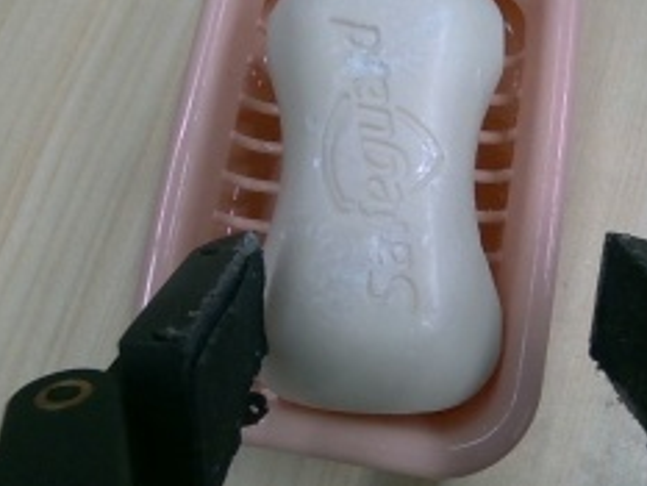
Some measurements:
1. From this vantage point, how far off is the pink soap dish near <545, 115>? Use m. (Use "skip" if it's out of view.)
0.126 meters
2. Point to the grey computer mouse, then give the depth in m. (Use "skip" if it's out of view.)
skip
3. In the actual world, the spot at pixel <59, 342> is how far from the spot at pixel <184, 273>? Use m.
0.094 meters
